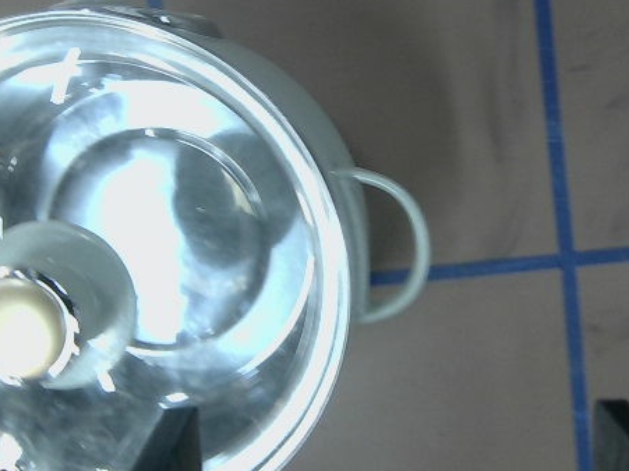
From where the fingers are now, what move reaches the lid at 201,194? Give all three directions.
left: 96 mm, up: 30 mm, forward: 222 mm
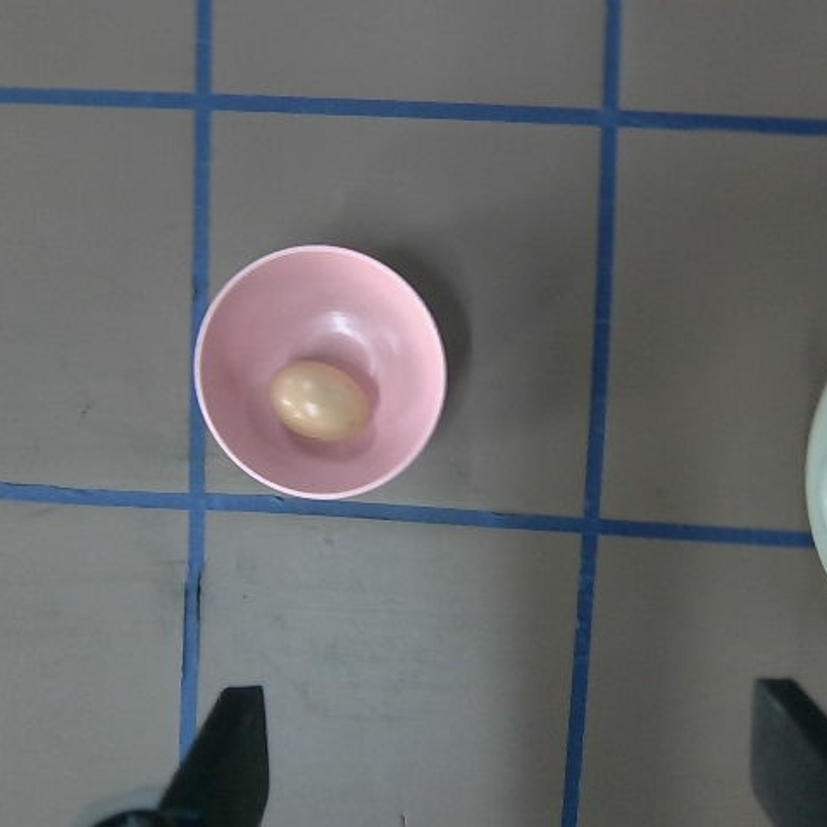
From where the fingers are now, what move reaches the egg? Give all three directions.
left: 82 mm, up: 37 mm, forward: 296 mm
